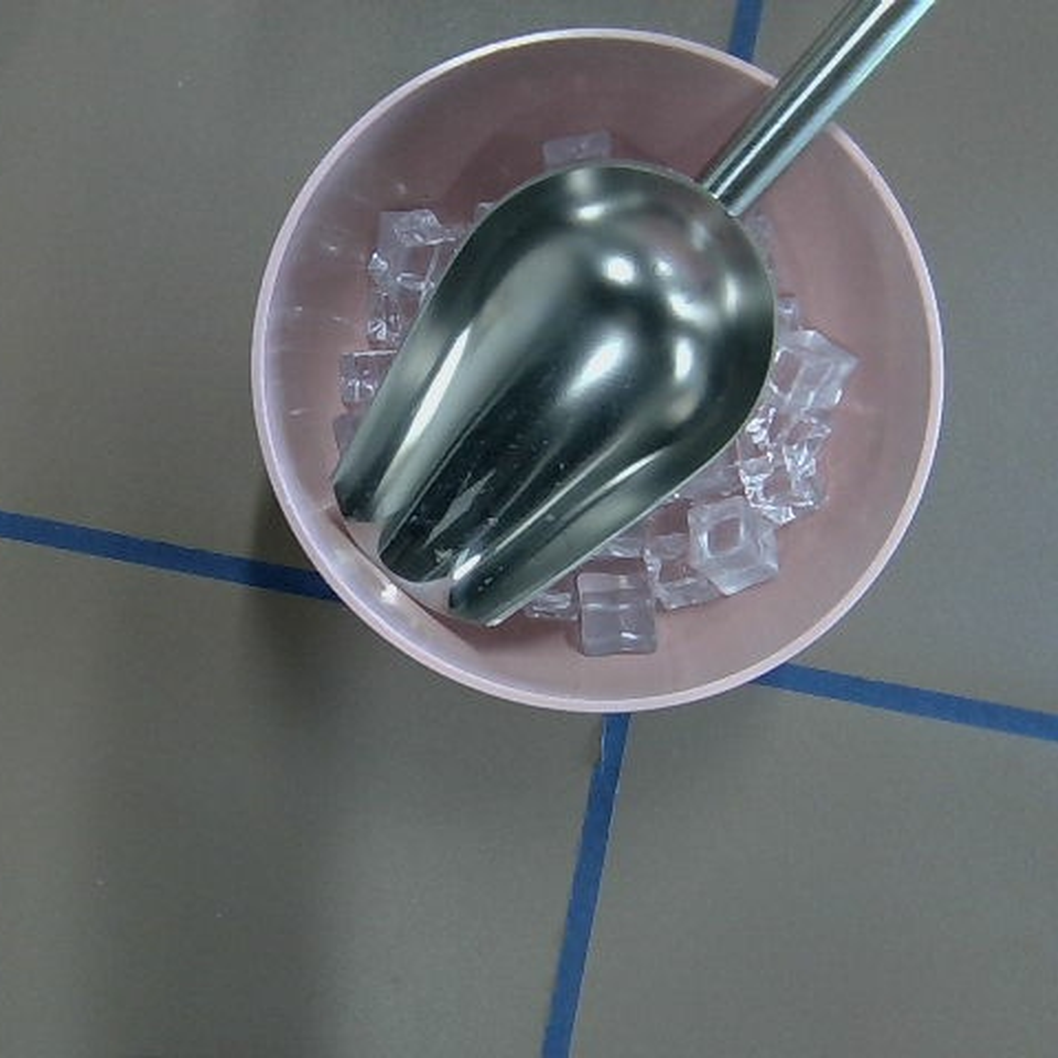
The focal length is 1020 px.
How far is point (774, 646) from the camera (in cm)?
29.6
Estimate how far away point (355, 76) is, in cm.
39.7
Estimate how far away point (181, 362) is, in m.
0.393
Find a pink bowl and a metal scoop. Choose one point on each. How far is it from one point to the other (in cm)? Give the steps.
Pink bowl: at (349, 197), depth ≈ 32.1 cm
Metal scoop: at (567, 395), depth ≈ 30.9 cm
Offset across the image ≈ 9.2 cm
Depth offset = 32.1 − 30.9 = 1.2 cm
Total distance = √(offset across the image² + depth offset²) = √(9.2² + 1.2²) = 9.3 cm
